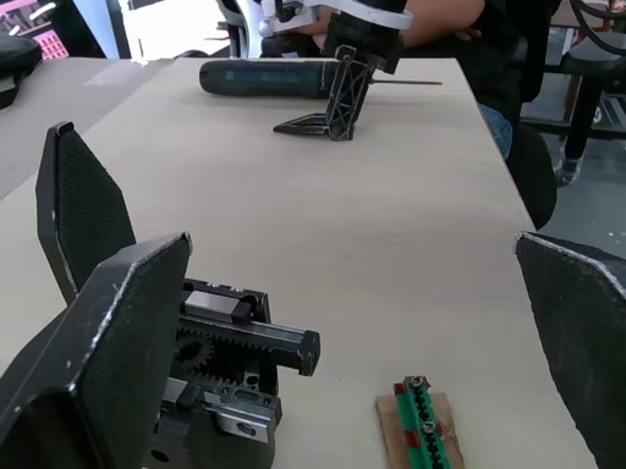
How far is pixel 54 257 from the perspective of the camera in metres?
0.135

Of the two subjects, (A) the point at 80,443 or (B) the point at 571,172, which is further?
(B) the point at 571,172

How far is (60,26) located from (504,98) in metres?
0.918

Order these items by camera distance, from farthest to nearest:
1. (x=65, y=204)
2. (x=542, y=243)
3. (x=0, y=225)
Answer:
1. (x=0, y=225)
2. (x=65, y=204)
3. (x=542, y=243)

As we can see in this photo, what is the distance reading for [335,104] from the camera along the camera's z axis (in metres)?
0.426

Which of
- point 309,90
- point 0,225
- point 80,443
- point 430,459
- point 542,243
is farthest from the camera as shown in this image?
point 309,90

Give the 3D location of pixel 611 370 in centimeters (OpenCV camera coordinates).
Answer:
(4.4, 2.0, 7.1)

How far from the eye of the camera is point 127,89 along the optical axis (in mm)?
584

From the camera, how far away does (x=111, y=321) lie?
0.218 feet

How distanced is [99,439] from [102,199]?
9.6cm

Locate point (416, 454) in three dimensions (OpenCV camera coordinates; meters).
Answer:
(0.039, 0.083, 0.185)

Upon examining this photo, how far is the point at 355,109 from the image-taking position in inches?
16.89

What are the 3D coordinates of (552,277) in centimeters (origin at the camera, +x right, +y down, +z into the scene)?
(4.3, 0.8, 8.7)

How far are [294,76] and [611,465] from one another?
49.9 centimetres

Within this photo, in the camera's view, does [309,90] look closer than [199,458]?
No

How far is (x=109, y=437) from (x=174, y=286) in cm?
3.3

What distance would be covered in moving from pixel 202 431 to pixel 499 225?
24.6cm

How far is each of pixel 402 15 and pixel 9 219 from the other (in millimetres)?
342

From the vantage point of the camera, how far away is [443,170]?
15.29 inches

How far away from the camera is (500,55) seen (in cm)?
87.6

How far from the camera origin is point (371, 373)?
229 millimetres

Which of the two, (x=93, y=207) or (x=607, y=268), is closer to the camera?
(x=607, y=268)

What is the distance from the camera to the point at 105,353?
0.211 ft
